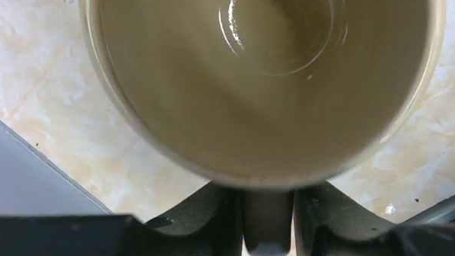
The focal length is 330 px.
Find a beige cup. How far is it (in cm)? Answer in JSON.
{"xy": [265, 36], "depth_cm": 15.6}
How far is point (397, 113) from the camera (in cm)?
8.0
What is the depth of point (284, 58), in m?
0.16
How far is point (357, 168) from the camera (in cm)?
20.0
